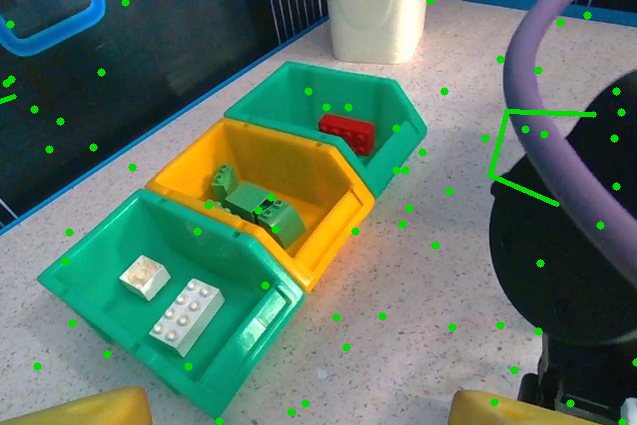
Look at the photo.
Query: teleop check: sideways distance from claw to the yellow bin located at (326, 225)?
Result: 0.023 metres to the right
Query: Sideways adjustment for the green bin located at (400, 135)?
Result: 0.104 metres to the right
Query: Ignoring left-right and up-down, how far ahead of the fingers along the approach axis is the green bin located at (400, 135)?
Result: roughly 0.379 metres
